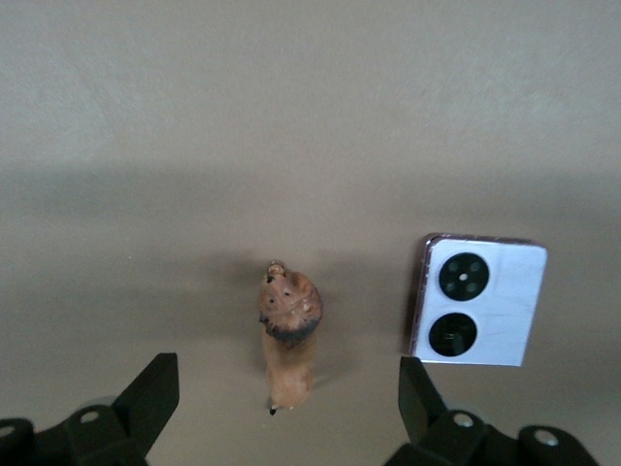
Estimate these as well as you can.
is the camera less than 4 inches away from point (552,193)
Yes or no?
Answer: no
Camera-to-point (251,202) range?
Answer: 9.2 inches
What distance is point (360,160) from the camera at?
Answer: 9.1 inches
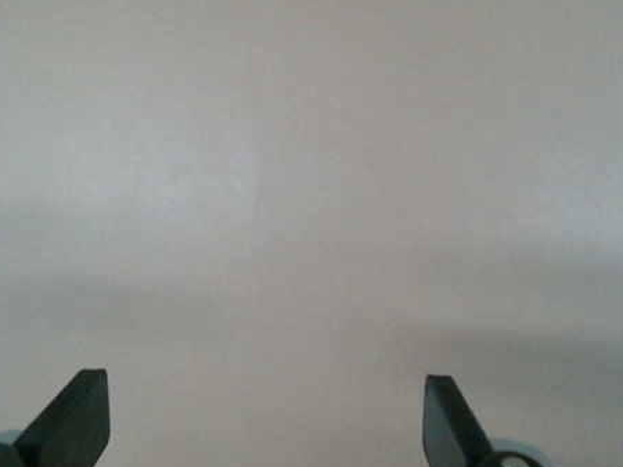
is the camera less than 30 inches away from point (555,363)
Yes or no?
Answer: yes
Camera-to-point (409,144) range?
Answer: 16.2 inches
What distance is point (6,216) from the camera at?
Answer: 17.6 inches
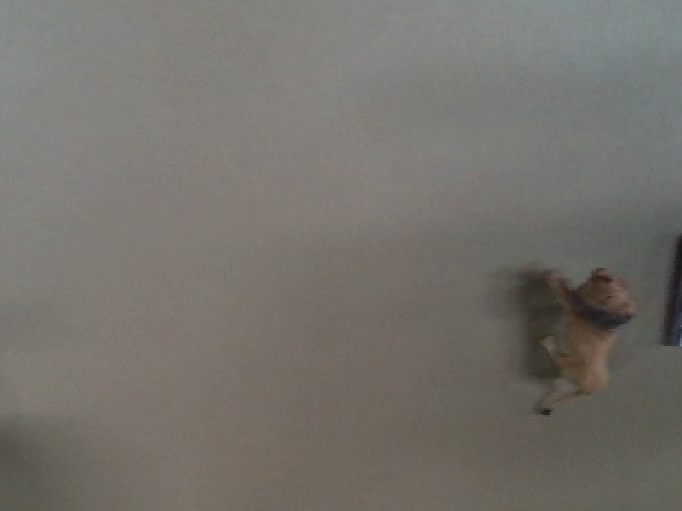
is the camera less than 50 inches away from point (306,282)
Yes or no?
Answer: yes
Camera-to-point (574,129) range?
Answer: 19.6 inches
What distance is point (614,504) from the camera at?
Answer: 23.1 inches
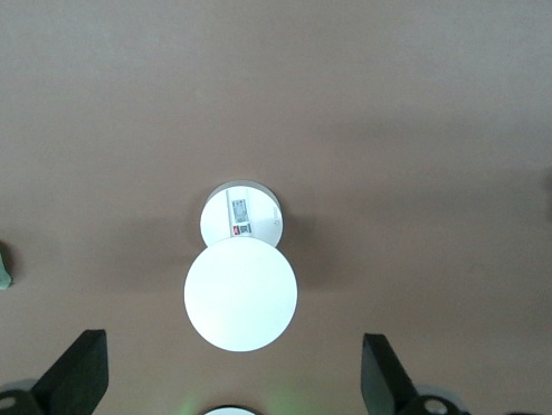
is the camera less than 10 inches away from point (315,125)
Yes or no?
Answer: no
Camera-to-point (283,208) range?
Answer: 25.6 inches
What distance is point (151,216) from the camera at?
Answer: 25.3 inches
